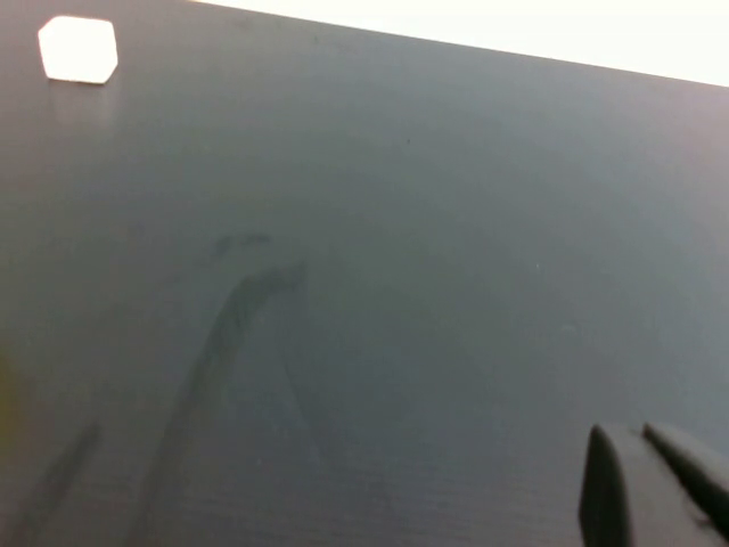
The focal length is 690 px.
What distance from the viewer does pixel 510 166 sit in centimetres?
41.3

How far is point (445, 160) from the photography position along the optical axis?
1.337ft

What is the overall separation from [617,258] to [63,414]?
0.268 metres

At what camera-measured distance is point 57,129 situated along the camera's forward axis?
372mm

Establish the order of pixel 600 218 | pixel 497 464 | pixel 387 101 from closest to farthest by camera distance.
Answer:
1. pixel 497 464
2. pixel 600 218
3. pixel 387 101

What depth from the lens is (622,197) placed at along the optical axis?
0.404 meters

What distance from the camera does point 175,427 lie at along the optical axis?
0.235 metres

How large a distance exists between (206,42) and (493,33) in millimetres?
231

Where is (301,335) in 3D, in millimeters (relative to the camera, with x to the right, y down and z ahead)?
(-22, 22, 278)

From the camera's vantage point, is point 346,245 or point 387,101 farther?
point 387,101

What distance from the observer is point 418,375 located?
270 millimetres

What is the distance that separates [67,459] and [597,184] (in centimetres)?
32.5

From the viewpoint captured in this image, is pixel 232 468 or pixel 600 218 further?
pixel 600 218

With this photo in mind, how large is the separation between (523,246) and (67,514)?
0.788 ft

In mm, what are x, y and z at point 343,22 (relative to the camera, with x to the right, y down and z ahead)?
(-10, -207, 553)

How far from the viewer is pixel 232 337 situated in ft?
0.893

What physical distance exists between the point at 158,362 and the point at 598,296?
0.662 feet

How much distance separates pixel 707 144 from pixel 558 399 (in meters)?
0.298

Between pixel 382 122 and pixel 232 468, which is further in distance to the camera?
pixel 382 122

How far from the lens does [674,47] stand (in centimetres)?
56.8

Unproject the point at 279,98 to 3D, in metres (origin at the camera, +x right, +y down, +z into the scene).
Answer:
(-0.048, -0.116, 0.438)

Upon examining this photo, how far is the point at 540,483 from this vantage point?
0.238 meters

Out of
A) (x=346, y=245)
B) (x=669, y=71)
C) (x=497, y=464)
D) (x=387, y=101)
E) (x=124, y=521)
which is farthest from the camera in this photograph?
(x=669, y=71)
